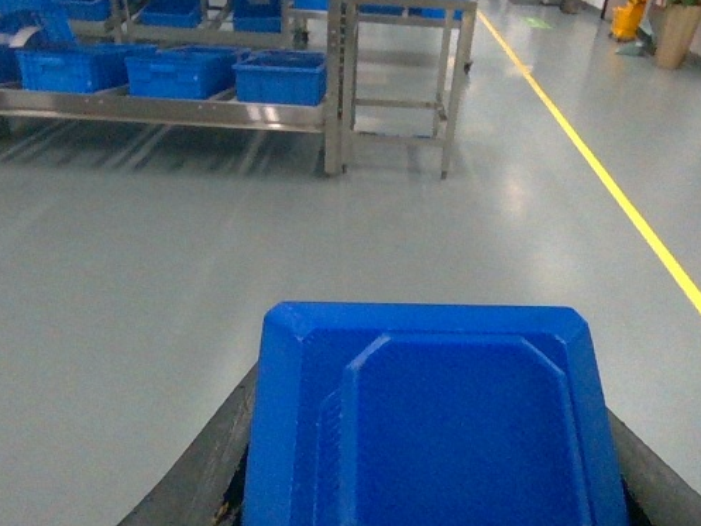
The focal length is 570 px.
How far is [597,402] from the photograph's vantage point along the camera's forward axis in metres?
0.071

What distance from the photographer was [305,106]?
2258mm

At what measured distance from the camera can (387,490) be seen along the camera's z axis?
64mm

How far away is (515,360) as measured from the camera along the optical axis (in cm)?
6.9

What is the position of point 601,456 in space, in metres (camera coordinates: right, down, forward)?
(0.030, 0.023, 0.067)

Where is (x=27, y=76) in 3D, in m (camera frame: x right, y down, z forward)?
(-1.320, -0.764, 2.341)

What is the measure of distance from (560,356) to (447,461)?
0.019 m

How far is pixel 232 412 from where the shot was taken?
0.259ft

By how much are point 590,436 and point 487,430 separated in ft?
0.042

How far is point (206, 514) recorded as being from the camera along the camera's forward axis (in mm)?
64

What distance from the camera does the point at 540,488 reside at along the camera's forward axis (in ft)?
0.213

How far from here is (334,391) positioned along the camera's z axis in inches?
2.63

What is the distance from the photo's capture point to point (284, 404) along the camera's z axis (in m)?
0.068

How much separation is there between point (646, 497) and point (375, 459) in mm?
33

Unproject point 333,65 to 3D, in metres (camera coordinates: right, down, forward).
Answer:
(-0.068, -0.798, 2.284)

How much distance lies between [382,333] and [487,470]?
2.0 cm
